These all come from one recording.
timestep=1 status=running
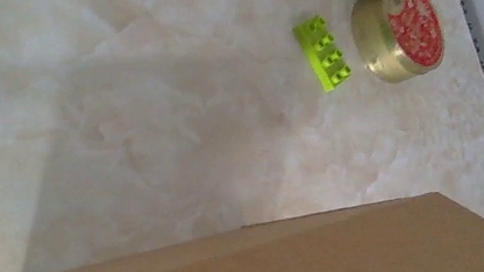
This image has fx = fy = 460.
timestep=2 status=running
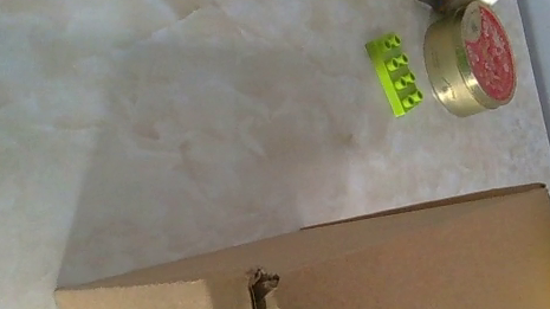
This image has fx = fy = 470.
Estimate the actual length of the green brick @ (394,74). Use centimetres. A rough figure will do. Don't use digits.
Six centimetres.
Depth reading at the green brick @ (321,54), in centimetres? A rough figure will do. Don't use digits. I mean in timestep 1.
Forty centimetres.
